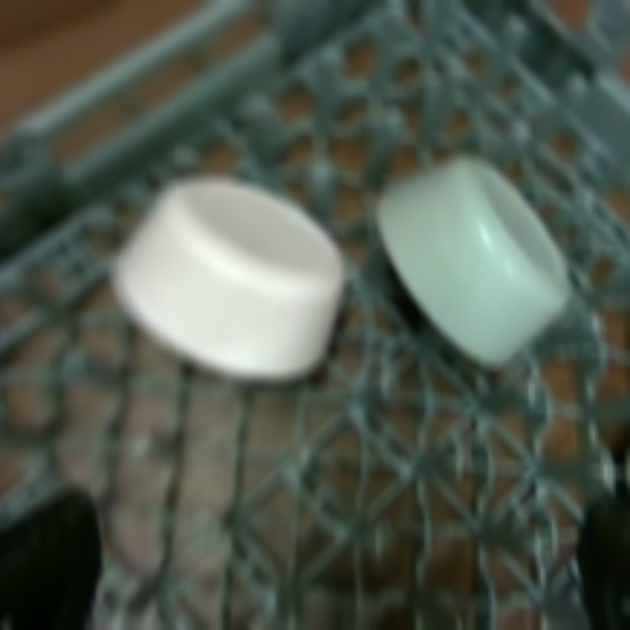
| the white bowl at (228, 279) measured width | 10.5 centimetres |
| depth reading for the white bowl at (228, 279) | 24.9 centimetres |
